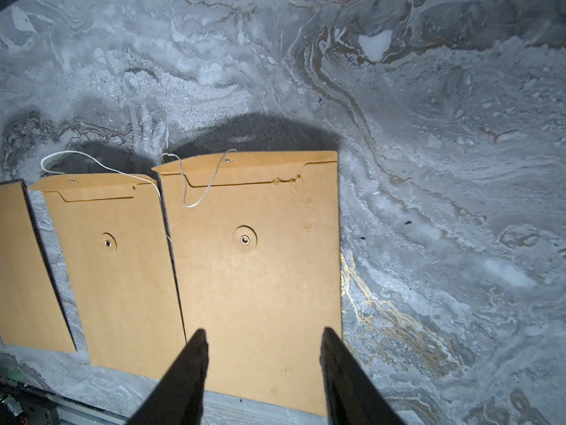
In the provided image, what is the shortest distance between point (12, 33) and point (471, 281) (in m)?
0.51

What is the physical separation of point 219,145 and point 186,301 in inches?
6.55

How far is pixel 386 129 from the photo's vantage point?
183 millimetres

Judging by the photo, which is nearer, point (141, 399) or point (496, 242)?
point (496, 242)

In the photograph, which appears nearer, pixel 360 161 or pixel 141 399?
pixel 360 161

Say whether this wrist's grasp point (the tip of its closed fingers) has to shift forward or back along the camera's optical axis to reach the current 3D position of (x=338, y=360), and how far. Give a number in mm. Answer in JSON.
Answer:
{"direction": "back", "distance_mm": 18}

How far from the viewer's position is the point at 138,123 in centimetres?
22.8

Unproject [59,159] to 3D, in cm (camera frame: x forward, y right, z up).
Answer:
(26.2, -26.7, 5.9)

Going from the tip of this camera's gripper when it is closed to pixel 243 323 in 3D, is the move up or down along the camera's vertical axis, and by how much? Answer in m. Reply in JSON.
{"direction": "down", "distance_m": 0.060}

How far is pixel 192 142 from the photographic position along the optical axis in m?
0.22

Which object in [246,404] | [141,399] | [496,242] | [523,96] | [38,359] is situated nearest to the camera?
[523,96]

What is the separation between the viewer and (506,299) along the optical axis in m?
0.19

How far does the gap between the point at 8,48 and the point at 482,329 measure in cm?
53.8

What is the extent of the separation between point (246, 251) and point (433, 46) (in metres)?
0.21

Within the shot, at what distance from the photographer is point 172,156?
22.7cm

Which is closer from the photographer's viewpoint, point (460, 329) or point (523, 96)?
point (523, 96)

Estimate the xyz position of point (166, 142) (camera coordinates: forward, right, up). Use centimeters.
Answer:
(22.5, -11.6, 6.5)

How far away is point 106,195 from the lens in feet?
0.82

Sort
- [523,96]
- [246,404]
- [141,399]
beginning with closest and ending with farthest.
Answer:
[523,96], [246,404], [141,399]

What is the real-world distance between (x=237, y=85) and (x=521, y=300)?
0.872 ft

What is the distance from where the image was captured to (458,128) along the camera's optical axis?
0.568 feet

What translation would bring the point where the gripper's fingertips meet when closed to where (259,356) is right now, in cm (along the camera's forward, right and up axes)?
(15.9, -1.9, -9.4)

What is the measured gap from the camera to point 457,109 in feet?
0.56

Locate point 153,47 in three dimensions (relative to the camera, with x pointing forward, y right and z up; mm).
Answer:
(208, -120, 142)

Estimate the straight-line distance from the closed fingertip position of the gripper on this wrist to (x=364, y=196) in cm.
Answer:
13.8

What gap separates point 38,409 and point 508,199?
0.68 metres

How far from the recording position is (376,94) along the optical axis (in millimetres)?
179
